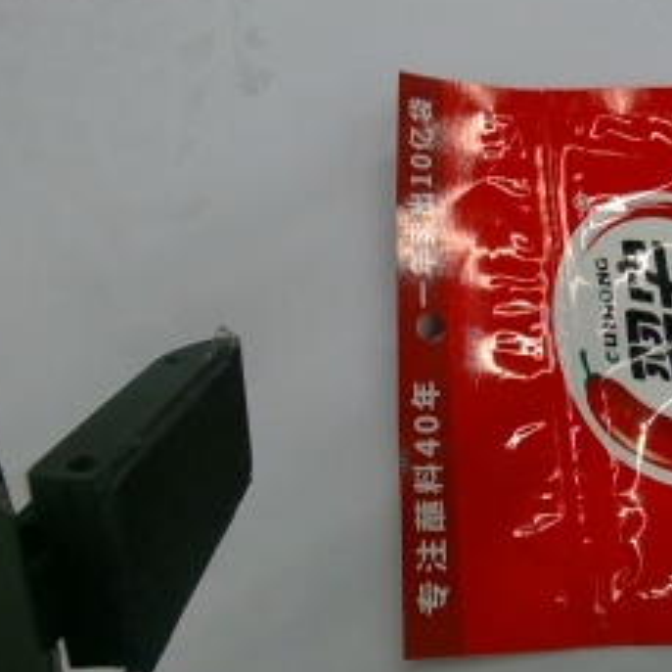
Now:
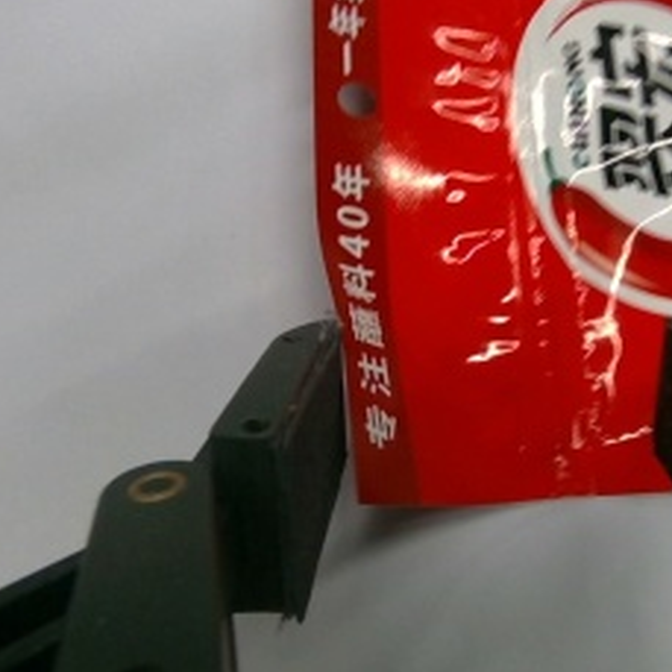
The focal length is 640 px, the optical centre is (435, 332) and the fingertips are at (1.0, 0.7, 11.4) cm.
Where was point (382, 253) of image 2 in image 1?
[449, 450]
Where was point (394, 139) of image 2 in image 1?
[459, 351]
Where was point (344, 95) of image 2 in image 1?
[421, 324]
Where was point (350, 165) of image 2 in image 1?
[425, 382]
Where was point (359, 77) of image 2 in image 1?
[432, 307]
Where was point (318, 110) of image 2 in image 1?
[401, 338]
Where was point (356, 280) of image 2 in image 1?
[427, 476]
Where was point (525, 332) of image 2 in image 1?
[566, 506]
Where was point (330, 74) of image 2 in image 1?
[410, 308]
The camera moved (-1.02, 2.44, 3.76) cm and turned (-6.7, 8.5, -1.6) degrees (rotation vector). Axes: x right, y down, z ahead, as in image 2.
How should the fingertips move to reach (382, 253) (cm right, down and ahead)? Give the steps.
Same point in image 1: (449, 450)
Lens distortion: small
Corrected for the turn = (449, 450) rotated by (6.7, -8.5, 1.6) degrees = (352, 373)
Shift in y = 373 - 253 = 120 px
Pixels from centre = 373 - 332 = 41 px
Depth = (focal length × move down - pixels from centre × move ahead) / shift = (640 × 2.44 - 41 × 3.76) / 120 = (1561.6 - 154.16) / 120 = 1407.44 / 120 = 11.7 cm
Right of the camera = (x - centre x) × depth / focal length = (382 - 435) × 11.7 / 640 = -1.0 cm
Down from the camera = (y - centre y) × depth / focal length = (253 - 332) × 11.7 / 640 = -1.4 cm
Offset = (right, down, depth) - fingertips = (-1.0, -1.4, 11.7) - (1.0, 0.7, 11.4) = (-2.0, -2.1, 0.3) cm
Between the fingers? no
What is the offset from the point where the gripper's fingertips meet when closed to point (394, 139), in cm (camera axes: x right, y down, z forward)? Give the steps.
Same point in image 1: (459, 351)
Lens distortion: small
Corrected for the turn = (459, 351) rotated by (6.7, -8.5, 1.6) degrees = (364, 275)
Shift in y = 275 - 139 = 136 px
Pixels from centre = 275 - 332 = -57 px
Depth = (focal length × move down - pixels from centre × move ahead) / shift = (640 × 2.44 - (-57) × 3.76) / 136 = (1561.6 - (-214.32)) / 136 = 1775.92 / 136 = 13.1 cm
Right of the camera = (x - centre x) × depth / focal length = (394 - 435) × 13.1 / 640 = -0.8 cm
Down from the camera = (y - centre y) × depth / focal length = (139 - 332) × 13.1 / 640 = -4.0 cm
Offset = (right, down, depth) - fingertips = (-0.8, -4.0, 13.1) - (1.0, 0.7, 11.4) = (-1.8, -4.7, 1.7) cm
Between the fingers? no
